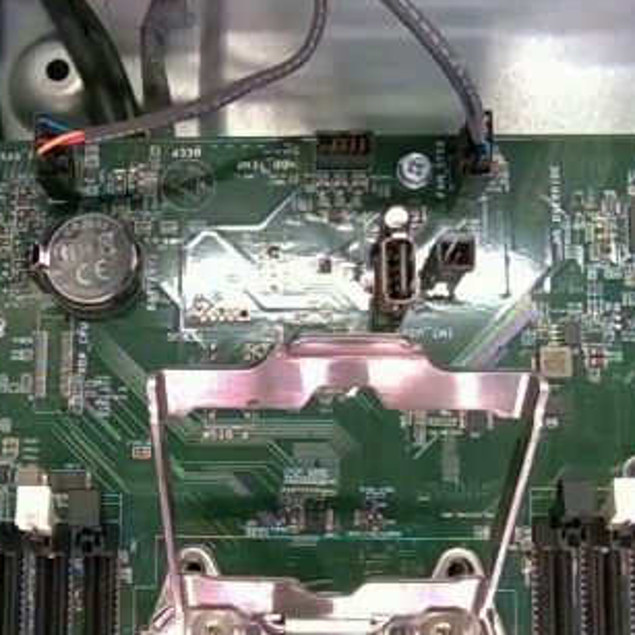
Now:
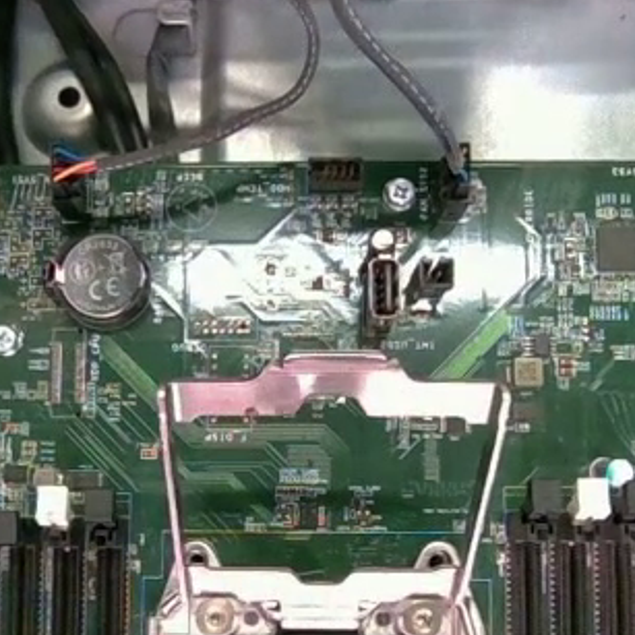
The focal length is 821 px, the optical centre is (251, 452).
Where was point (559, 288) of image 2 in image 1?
[588, 272]
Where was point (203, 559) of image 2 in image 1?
[200, 567]
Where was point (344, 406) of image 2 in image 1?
[354, 400]
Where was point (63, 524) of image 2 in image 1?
[45, 528]
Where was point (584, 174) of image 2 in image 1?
[614, 149]
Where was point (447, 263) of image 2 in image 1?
[468, 243]
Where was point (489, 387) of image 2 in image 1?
[522, 377]
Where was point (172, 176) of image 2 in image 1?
[167, 152]
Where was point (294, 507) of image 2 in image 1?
[300, 511]
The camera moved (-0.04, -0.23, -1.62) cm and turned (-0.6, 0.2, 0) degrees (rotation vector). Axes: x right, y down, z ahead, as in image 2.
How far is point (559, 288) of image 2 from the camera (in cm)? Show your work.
In image 1: (588, 272)
Lens distortion: small
Without the rotation = (588, 272) rotated by (0.6, -0.2, 0) degrees = (585, 263)
Disparity in x = 585 − 559 = 26 px
Pixels from centre = 585 − 251 = 334 px
Depth = (focal length × move right − pixels from centre × move ahead) / disparity = (821 × (-0.04) − 334 × (-1.62)) / 26 = (-32.84 − (-541.08)) / 26 = 508.24 / 26 = 19.5 cm
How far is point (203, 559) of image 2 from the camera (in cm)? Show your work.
In image 1: (200, 567)
Lens distortion: small
Without the rotation = (200, 567) rotated by (0.6, -0.2, 0) degrees = (197, 558)
Disparity in x = 197 − 203 = -6 px, too small to triangulate
Depth by eye ≈ 19.0 cm
